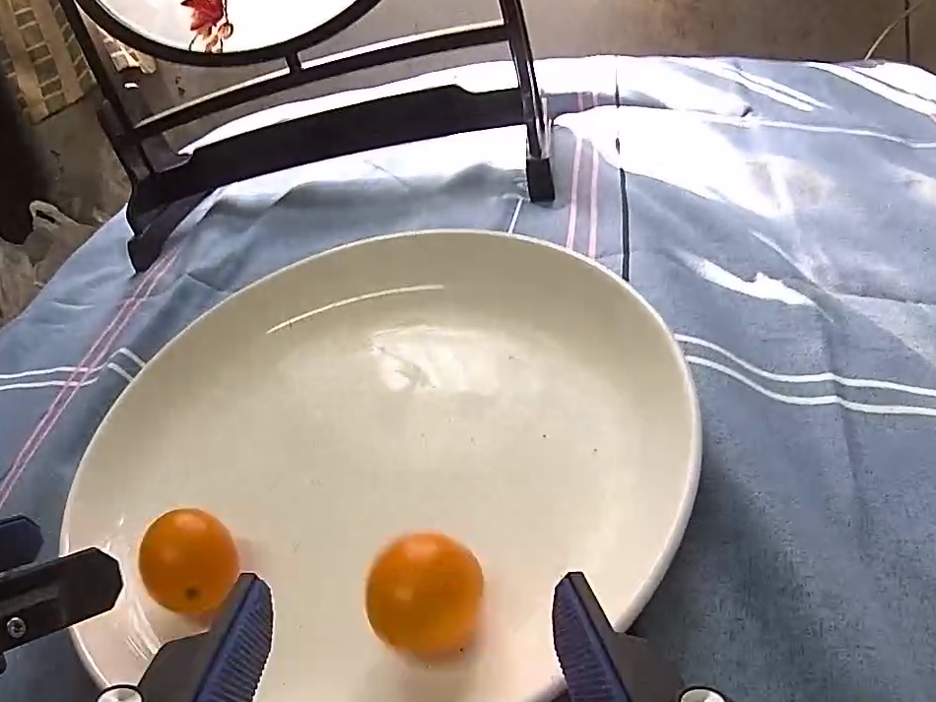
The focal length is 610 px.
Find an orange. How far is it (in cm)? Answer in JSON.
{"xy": [424, 581], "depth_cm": 17.0}
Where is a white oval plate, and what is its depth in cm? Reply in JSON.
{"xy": [485, 390], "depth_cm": 25.3}
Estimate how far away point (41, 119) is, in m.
0.937
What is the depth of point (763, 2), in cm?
71.8
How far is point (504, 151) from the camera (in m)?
0.441
